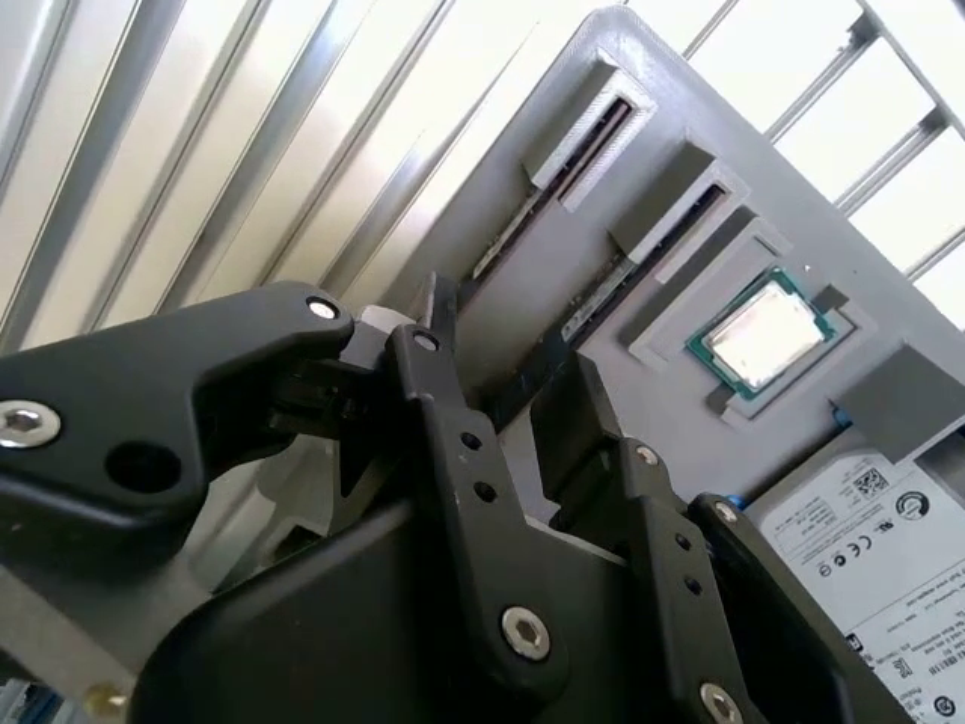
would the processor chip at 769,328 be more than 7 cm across no
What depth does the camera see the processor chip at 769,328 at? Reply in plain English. The processor chip at 769,328 appears at a camera distance of 195 mm.
